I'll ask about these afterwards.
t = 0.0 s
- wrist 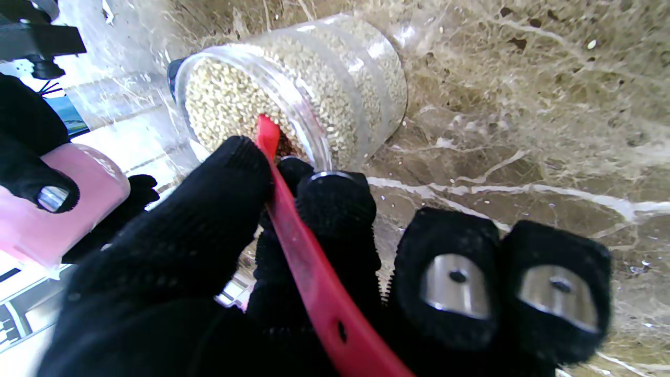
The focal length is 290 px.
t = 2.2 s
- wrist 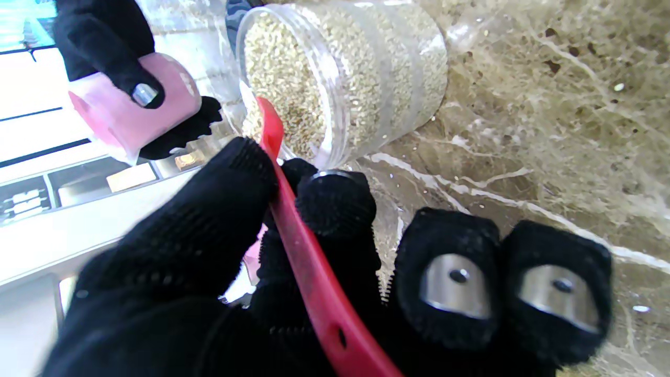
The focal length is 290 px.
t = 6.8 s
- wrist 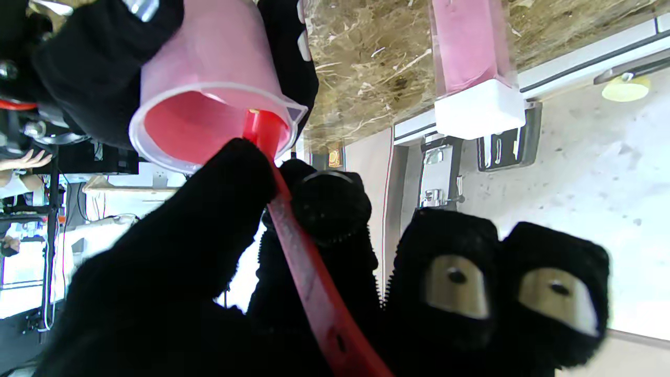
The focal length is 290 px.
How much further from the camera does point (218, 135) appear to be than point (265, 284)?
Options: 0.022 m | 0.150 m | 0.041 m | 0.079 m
0.079 m
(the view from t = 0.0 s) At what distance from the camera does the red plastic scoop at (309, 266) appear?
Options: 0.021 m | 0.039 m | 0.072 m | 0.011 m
0.072 m
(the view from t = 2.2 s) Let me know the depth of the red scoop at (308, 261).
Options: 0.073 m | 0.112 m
0.073 m
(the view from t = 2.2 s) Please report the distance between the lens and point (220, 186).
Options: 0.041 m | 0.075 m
0.075 m
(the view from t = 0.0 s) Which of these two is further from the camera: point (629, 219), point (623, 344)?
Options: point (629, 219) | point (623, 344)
point (623, 344)
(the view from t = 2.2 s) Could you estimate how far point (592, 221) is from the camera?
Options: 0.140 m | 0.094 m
0.140 m
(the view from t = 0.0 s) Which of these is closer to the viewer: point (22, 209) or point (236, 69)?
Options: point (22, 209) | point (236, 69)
point (236, 69)
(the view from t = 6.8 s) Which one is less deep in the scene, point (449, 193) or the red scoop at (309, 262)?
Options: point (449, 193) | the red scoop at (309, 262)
the red scoop at (309, 262)
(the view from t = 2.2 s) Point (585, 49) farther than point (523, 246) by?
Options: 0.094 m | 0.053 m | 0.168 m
0.053 m
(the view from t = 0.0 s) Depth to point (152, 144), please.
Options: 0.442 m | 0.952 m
0.442 m
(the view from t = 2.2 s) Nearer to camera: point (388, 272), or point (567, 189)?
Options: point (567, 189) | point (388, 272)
point (567, 189)
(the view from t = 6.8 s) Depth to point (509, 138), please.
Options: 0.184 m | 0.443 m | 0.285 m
0.443 m
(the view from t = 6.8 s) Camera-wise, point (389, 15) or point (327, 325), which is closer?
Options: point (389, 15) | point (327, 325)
point (327, 325)
